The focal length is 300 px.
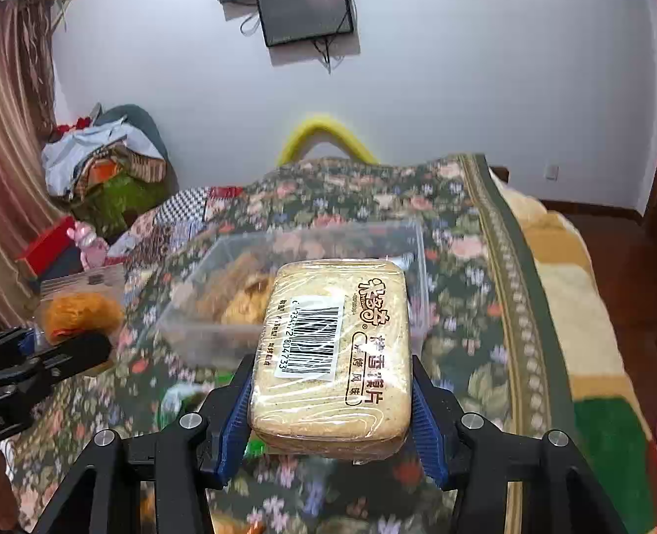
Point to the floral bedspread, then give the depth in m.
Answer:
(486, 307), 0.294 m

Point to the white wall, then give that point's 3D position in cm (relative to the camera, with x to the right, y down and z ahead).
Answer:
[461, 85], at (61.5, -86.1, 114.7)

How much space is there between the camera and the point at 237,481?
19.1 centimetres

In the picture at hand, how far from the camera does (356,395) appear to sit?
91 mm

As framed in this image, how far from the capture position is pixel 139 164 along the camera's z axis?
1.315 meters

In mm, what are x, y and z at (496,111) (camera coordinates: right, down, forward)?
(813, -778, 1187)

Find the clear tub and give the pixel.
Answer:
(417, 258)

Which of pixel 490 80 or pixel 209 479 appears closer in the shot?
pixel 209 479

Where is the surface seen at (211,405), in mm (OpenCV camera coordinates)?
(-35, 41, 80)

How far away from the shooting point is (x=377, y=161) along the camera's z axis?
4.810ft

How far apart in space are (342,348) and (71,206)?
1.837 meters

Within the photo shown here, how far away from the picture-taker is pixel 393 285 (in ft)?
0.385

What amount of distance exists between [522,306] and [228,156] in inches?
62.50

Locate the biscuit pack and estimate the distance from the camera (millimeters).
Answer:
(333,351), 103 millimeters

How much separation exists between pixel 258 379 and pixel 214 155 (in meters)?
1.681

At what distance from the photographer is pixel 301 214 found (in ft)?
1.643

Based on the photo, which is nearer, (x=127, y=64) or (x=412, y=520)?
(x=412, y=520)

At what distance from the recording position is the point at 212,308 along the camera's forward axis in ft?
0.972

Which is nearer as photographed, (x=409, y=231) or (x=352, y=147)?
(x=409, y=231)

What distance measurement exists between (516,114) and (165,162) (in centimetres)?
181.9

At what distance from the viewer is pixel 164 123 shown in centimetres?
140.5
